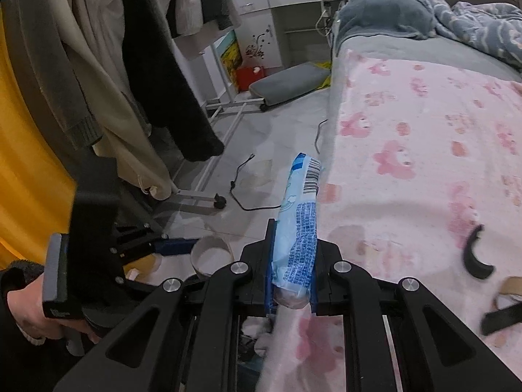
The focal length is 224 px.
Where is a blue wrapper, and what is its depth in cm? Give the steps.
Location: (298, 223)
Endpoints: (276, 227), (316, 233)
Size in pixels = sqrt((316 - 276)^2 + (233 - 227)^2) = 40 px
True size: about 1.9 cm
Depth = focal length * true size / size in pixels = 224 * 1.9 / 40 = 10.6 cm
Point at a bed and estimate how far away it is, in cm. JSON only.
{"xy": [436, 124], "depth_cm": 27.4}
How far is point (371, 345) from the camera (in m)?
0.041
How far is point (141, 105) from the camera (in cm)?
48.8
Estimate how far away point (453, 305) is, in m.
0.120
